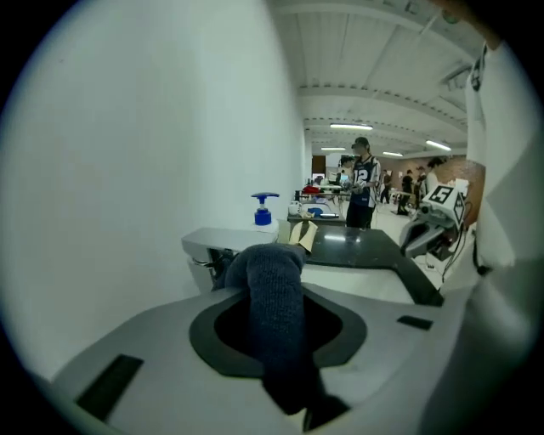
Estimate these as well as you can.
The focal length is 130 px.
What is the distance between the camera and the cloth @ x=274, y=292 in cm?
From the viewpoint of this photo, the cloth @ x=274, y=292 is 6.9 cm away.
From where this photo was taken, how far away is the faucet @ x=212, y=245 in cm?
The distance between the lens and the faucet @ x=212, y=245 is 10.8 cm.
Going by depth from the camera, is the surface at x=245, y=213 the nearer one relative to the surface at x=213, y=200? Yes or no?
no
Which is closer to where the photo was taken from, the surface at x=195, y=160 or the surface at x=313, y=114?
Between the surface at x=195, y=160 and the surface at x=313, y=114, the one more in the foreground is the surface at x=195, y=160.
